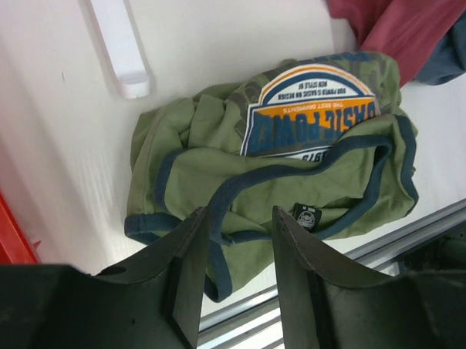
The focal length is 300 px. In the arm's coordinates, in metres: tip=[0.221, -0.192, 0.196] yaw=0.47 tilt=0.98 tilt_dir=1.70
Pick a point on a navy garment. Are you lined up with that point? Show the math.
Navy garment: at (455, 55)
Where the gripper would land if it went straight down: (179, 200)
Offset right in the picture ≈ 0.390 m
Offset up in the picture ≈ 0.193 m
Picture right, in the arm's axes = (cos(yaw), sin(yaw)) = (cos(0.47), sin(0.47)) = (0.892, 0.453)
Picture up, in the arm's axes = (-sin(yaw), cos(yaw)) = (-0.453, 0.892)
Move = offset right × picture right + offset up × picture up = 0.390 × (0.892, 0.453) + 0.193 × (-0.453, 0.892) = (0.260, 0.349) m
New position = tip + move = (0.221, -0.192) + (0.260, 0.349) = (0.481, 0.157) m
Length of the move = √(0.260² + 0.349²) = 0.435 m
Lined up (within 0.02 m)? 0.435 ≥ 0.02, so no
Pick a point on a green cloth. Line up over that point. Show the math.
Green cloth: at (315, 137)
Where the gripper would land if it went straight down: (179, 200)
Offset right in the picture ≈ 0.154 m
Offset up in the picture ≈ 0.064 m
Picture right, in the arm's axes = (cos(yaw), sin(yaw)) = (cos(0.47), sin(0.47)) = (0.892, 0.453)
Picture up, in the arm's axes = (-sin(yaw), cos(yaw)) = (-0.453, 0.892)
Move = offset right × picture right + offset up × picture up = 0.154 × (0.892, 0.453) + 0.064 × (-0.453, 0.892) = (0.108, 0.127) m
New position = tip + move = (0.221, -0.192) + (0.108, 0.127) = (0.329, -0.065) m
Length of the move = √(0.108² + 0.127²) = 0.167 m
Already lined up (within 0.02 m)? 0.167 ≥ 0.02, so no
